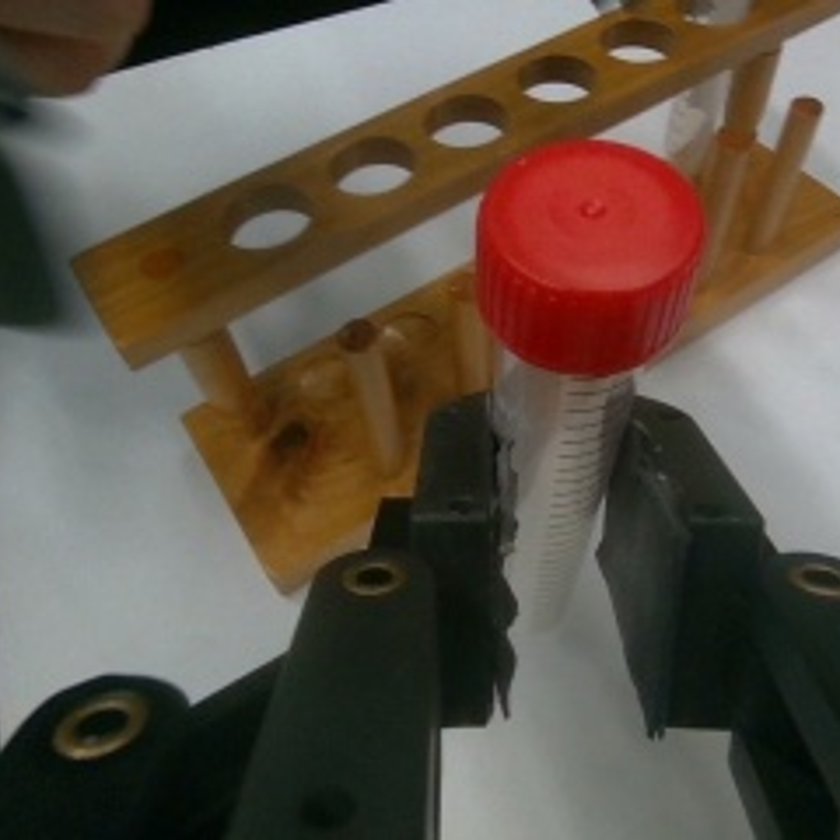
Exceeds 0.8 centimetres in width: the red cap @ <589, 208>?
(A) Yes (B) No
A
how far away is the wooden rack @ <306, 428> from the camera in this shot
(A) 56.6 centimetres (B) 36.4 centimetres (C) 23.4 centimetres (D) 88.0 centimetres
C
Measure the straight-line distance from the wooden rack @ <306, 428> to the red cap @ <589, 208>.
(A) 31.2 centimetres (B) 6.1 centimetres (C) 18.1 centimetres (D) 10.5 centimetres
C
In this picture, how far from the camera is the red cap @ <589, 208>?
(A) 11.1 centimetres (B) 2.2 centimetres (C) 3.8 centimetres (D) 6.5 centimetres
D
